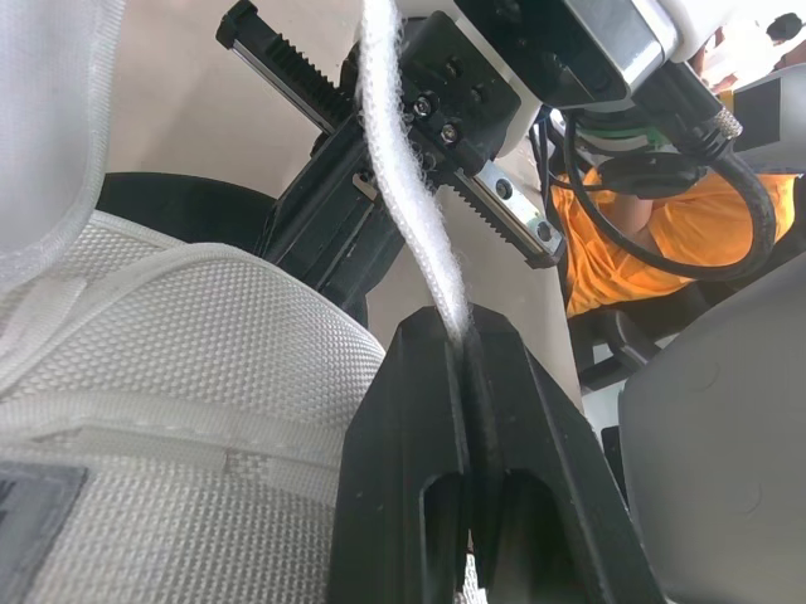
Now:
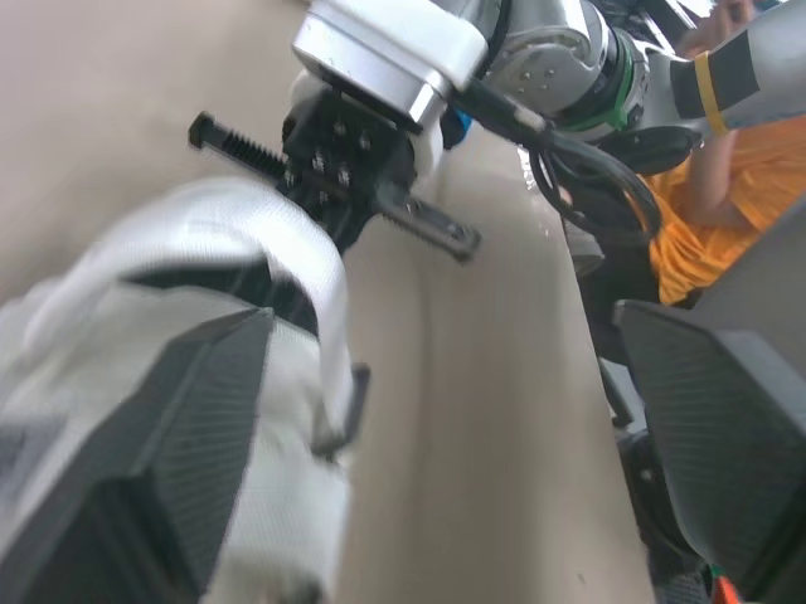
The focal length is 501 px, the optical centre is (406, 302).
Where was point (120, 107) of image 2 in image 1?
out of view
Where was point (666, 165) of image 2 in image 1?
[669, 195]
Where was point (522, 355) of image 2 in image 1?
hidden
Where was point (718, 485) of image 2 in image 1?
on the gripper
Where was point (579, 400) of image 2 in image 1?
hidden
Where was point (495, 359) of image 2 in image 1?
hidden
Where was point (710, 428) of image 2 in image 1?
on the gripper
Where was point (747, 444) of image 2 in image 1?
on the gripper
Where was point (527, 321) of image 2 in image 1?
[525, 333]
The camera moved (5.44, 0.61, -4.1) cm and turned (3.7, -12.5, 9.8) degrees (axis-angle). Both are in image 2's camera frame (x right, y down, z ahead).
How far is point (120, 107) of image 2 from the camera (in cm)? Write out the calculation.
In image 1: out of view, so can't triangulate
Depth by eye ≈ 24.6 cm
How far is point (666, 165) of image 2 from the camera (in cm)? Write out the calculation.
In image 1: (669, 195)
Lens distortion: small
Corrected for the turn = (669, 195) rotated by (-3.7, 12.5, -9.8) degrees = (799, 156)
Disparity in x = 799 - 666 = 133 px
Pixels from centre = 799 - 406 = 393 px
Depth = (focal length × move right - pixels from centre × move ahead) / disparity = (501 × 5.44 - 393 × (-4.1)) / 133 = (2725.44 - (-1611.3)) / 133 = 4336.74 / 133 = 32.6 cm
